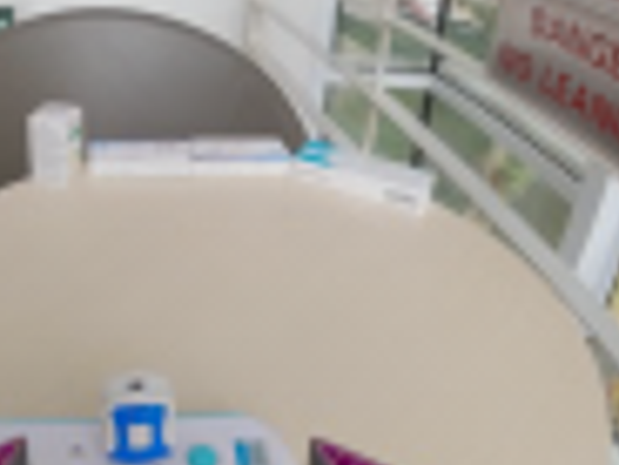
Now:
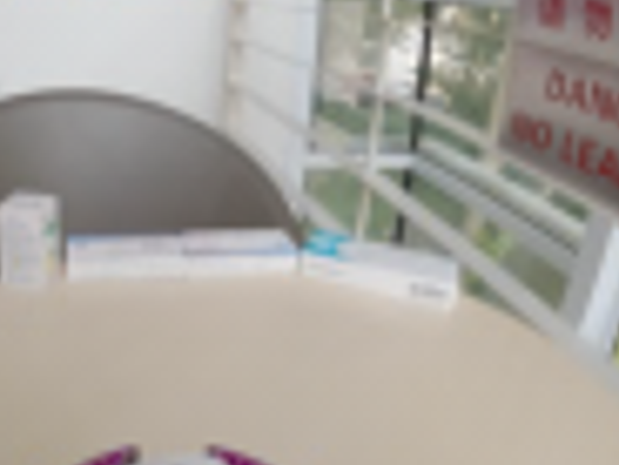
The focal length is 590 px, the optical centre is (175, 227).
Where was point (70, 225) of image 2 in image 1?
[93, 131]
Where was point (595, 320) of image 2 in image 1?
[595, 254]
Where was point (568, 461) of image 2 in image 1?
[504, 352]
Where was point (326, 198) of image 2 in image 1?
[342, 119]
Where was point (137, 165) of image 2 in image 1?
[159, 78]
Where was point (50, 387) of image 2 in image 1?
[71, 262]
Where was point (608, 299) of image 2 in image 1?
[609, 235]
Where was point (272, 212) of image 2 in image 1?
[284, 125]
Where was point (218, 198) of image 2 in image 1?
[234, 111]
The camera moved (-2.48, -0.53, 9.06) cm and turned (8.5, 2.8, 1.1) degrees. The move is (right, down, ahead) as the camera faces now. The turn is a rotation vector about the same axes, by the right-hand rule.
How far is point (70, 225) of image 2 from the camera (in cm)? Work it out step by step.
In image 1: (93, 131)
Lens distortion: small
With the camera's turn undone = (93, 131) rotated by (-8.5, -2.8, -1.1) degrees = (64, 221)
Shift in x = 64 - 70 = -6 px, too small to triangulate
Estimated depth ≈ 111.2 cm
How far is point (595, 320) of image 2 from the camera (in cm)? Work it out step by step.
In image 1: (595, 254)
Lens distortion: too large to triangulate
Estimated depth ≈ 135.8 cm
